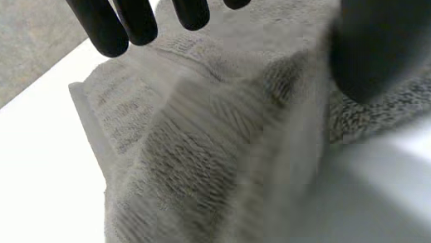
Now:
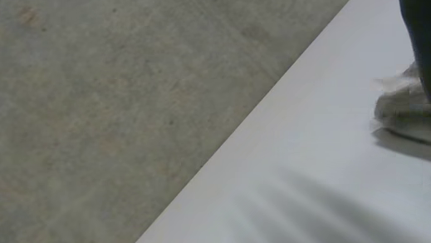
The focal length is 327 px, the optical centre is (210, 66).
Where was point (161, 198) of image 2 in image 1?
[41, 63]
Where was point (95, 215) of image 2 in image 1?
out of view
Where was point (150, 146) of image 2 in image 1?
[32, 10]
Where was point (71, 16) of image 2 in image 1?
out of view
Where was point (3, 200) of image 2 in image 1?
out of view
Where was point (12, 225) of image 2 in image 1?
out of view
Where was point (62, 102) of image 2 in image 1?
out of view
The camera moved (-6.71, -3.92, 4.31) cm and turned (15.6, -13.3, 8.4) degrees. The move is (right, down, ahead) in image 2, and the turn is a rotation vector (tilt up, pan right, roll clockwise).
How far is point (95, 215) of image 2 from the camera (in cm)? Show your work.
Match in image 1: out of view, so can't triangulate
Estimated depth ≈ 56.6 cm
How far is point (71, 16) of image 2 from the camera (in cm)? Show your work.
Match in image 1: out of view, so can't triangulate
Estimated depth ≈ 57.5 cm
